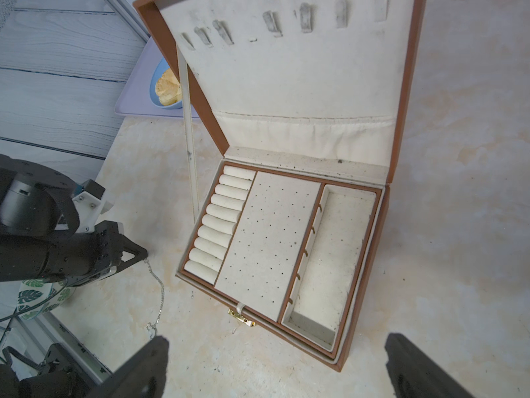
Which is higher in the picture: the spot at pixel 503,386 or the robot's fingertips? the robot's fingertips
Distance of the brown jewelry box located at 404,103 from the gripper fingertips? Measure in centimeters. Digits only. 17.1
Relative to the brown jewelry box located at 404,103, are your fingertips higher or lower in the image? lower
